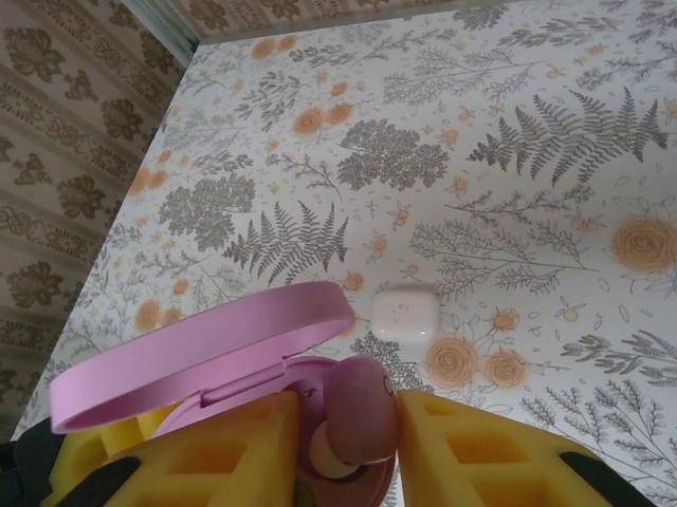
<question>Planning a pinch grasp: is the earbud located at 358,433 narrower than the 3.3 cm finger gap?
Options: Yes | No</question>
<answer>Yes</answer>
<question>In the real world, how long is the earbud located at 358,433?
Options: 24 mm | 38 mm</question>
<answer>24 mm</answer>
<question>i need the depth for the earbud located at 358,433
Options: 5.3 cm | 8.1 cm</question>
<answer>8.1 cm</answer>
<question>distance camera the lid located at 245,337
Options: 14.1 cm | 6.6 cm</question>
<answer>6.6 cm</answer>
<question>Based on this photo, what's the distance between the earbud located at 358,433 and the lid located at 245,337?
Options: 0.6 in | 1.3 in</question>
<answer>1.3 in</answer>
